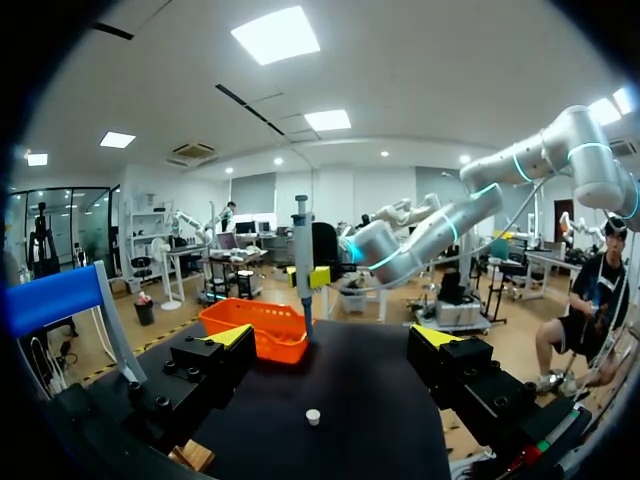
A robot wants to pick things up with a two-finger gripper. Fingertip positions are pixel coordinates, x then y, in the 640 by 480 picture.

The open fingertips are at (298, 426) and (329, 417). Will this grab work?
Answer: Yes

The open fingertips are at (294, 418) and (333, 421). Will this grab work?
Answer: Yes

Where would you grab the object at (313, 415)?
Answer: [[301, 419], [326, 420]]

